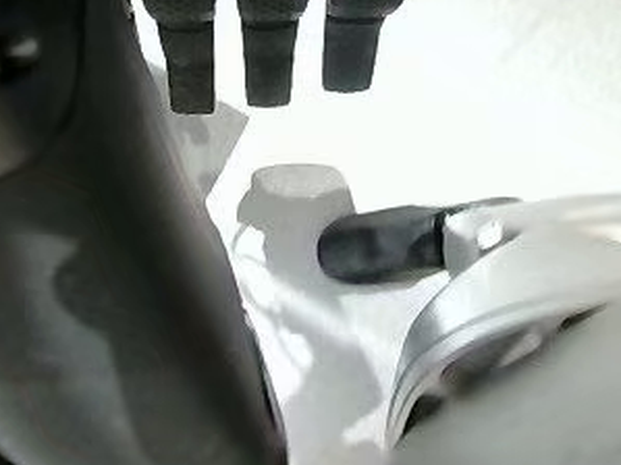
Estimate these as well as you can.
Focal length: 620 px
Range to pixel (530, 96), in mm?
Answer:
628 mm
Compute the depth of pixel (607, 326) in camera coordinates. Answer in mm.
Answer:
124 mm
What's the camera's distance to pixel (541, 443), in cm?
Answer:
10.9 cm
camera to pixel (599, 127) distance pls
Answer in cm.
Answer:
62.5 cm
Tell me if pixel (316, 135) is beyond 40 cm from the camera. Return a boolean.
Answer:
true
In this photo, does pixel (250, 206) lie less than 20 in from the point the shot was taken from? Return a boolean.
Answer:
false
